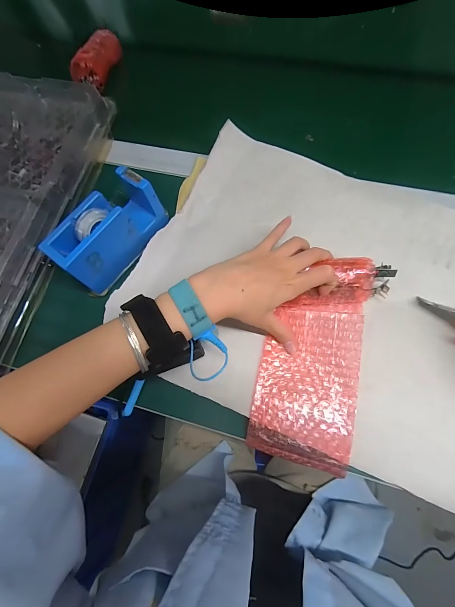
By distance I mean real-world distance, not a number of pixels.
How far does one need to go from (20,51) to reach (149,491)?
132.4 centimetres

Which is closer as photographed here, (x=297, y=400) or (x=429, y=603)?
(x=297, y=400)

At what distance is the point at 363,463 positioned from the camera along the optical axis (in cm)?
28.3

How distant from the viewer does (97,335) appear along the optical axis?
247 mm

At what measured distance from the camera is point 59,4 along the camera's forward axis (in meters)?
1.02

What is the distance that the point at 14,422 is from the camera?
8.43 inches

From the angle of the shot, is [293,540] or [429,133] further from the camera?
[429,133]

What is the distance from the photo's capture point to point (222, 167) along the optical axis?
390mm

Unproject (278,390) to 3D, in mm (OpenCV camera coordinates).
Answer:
(52, 89, 308)

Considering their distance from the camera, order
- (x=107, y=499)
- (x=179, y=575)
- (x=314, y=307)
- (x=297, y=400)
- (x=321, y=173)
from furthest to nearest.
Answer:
(x=107, y=499), (x=321, y=173), (x=314, y=307), (x=297, y=400), (x=179, y=575)

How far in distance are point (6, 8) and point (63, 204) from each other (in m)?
1.00

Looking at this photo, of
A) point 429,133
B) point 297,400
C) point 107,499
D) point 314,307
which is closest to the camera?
point 297,400

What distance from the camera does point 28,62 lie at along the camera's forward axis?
982 mm

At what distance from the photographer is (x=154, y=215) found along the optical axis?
364 mm

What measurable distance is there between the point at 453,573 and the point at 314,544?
33.19 inches

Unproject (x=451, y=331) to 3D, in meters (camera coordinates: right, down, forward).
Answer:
(0.236, 0.030, 0.315)

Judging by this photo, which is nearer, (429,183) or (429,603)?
(429,183)

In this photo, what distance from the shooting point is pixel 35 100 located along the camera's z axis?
16.94 inches

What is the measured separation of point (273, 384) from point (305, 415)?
0.141ft

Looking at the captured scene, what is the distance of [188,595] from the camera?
0.22m

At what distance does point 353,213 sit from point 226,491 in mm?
400

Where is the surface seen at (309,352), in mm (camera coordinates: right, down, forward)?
(87, 52, 320)

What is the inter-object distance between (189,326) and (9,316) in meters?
0.23
